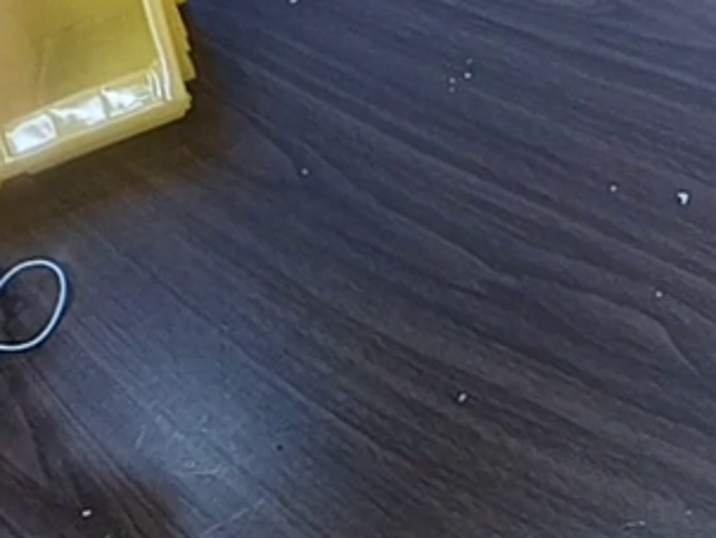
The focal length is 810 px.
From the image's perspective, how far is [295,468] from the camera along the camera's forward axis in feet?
1.002

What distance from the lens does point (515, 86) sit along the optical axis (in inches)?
15.85

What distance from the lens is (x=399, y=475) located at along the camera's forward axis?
11.57 inches

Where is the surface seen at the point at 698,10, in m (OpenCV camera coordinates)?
(0.190, -0.149, 0.413)

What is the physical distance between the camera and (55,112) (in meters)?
0.410

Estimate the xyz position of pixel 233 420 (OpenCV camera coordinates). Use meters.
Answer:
(-0.052, 0.061, 0.324)

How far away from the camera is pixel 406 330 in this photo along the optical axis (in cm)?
33.0

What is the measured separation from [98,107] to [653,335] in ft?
0.984

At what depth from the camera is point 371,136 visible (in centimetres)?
40.2

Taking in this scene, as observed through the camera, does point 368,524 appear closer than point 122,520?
Yes

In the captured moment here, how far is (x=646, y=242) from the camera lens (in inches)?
12.93

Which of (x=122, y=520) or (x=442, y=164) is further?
(x=442, y=164)

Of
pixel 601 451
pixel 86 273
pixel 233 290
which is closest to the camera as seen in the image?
pixel 601 451

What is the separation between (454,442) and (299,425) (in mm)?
62

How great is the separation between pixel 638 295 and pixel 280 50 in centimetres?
26.0

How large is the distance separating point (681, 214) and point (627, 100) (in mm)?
78

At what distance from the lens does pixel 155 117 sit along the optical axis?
42.4 cm

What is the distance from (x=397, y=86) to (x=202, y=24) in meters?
0.158

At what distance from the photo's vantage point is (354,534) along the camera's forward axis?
28.4 centimetres

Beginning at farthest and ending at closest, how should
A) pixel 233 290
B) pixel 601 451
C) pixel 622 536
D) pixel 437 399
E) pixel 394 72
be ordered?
pixel 394 72
pixel 233 290
pixel 437 399
pixel 601 451
pixel 622 536

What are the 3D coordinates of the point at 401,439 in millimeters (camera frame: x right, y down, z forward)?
(16, 65, 302)

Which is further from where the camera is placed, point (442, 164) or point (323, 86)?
point (323, 86)

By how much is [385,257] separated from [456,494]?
115mm
